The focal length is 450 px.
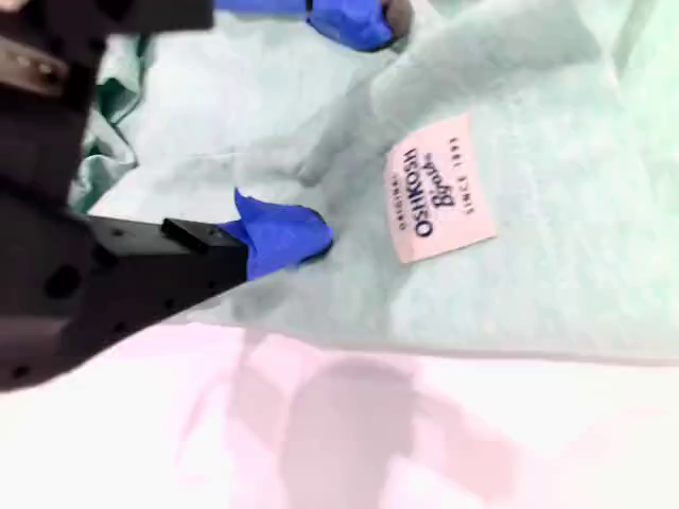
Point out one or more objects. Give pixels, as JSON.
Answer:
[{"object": "small white label", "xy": [438, 190]}]

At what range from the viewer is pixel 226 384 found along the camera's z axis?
15.7 centimetres

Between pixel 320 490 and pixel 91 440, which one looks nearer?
pixel 320 490

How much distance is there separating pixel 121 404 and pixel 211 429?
0.047m

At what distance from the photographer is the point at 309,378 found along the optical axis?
14.2 centimetres

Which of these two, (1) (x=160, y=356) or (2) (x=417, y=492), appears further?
(1) (x=160, y=356)

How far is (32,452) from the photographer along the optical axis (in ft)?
0.640

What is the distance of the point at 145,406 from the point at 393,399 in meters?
0.099

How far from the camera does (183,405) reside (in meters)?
0.162

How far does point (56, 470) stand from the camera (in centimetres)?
18.4

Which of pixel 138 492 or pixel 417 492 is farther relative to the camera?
pixel 138 492

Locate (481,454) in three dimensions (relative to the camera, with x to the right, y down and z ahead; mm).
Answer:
(28, 56, 112)

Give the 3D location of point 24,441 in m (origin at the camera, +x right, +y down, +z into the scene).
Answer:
(-0.143, 0.092, 0.199)

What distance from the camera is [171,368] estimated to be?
0.171m

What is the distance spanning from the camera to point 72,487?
177 millimetres

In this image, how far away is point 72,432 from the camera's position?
0.608ft

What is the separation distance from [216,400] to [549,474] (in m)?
0.105
